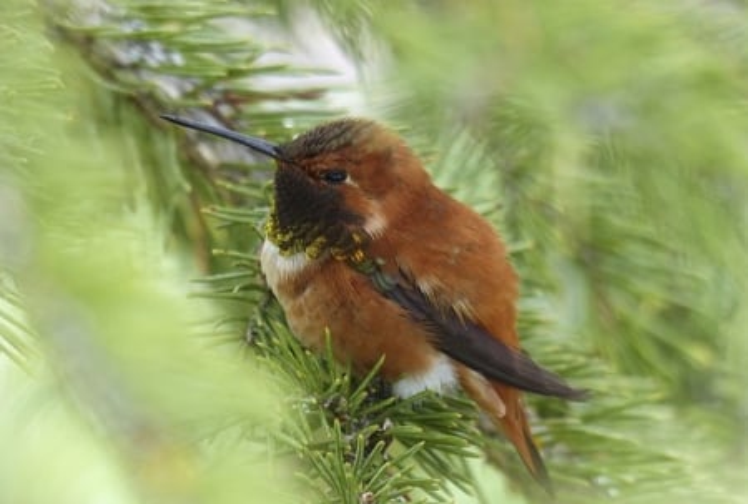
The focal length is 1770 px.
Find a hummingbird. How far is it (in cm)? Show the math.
Position in the image: (394, 271)
Endpoints: (172, 115), (547, 488)
Size in the image = sqrt((547 - 172)**2 + (488 - 115)**2) = 529 px
Actual size ~ 7.2 cm
Depth = focal length * actual size / size in the image = 1770 * 7.2 / 529 = 24.1 cm
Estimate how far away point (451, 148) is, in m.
0.257
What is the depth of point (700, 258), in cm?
26.1
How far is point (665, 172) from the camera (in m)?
0.251
